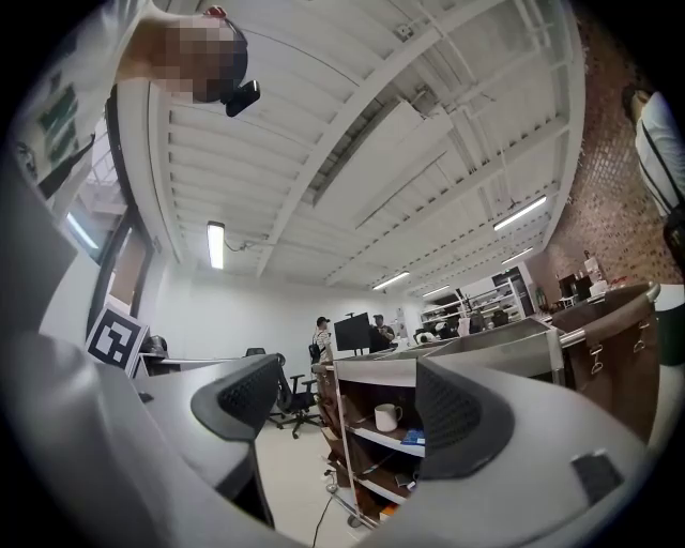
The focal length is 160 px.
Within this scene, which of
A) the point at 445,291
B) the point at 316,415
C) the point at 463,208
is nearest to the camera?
the point at 316,415

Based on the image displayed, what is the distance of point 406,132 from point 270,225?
2.138m

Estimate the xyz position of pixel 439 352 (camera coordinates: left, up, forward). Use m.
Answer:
(-0.312, -0.248, 0.457)

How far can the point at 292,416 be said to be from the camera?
2018mm

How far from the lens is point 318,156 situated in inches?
52.59

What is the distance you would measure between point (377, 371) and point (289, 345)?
331.0 centimetres

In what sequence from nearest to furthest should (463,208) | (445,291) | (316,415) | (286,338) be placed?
(316,415), (463,208), (286,338), (445,291)

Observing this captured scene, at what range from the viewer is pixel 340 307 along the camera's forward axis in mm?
4439

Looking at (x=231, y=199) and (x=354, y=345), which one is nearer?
(x=231, y=199)

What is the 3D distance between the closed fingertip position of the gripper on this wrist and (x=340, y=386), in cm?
68.7

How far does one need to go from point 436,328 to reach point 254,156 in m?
6.023

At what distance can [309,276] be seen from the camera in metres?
4.236

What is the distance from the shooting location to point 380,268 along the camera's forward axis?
4244 mm

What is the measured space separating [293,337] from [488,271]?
5.785 meters

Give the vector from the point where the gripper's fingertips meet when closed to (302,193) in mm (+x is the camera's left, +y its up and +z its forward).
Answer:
(457, 984, 1532)

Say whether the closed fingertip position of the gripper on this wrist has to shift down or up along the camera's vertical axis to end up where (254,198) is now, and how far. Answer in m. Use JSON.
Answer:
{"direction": "up", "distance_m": 1.068}

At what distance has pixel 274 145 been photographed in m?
1.267

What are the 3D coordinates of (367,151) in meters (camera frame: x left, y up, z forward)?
(-0.204, 1.101, 1.196)

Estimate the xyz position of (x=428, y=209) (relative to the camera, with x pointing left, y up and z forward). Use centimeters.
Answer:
(-134.2, 108.3, 229.0)

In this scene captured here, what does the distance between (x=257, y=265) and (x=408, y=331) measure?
471.3 centimetres

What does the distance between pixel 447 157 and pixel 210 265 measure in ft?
15.152

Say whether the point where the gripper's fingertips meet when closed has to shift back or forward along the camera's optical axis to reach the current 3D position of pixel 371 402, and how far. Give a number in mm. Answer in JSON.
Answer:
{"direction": "forward", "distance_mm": 589}

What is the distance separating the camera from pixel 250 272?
337.5 cm

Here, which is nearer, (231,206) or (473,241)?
(231,206)

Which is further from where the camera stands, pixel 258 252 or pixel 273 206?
pixel 258 252

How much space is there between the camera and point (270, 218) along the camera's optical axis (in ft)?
7.173

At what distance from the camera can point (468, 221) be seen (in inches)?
107.67
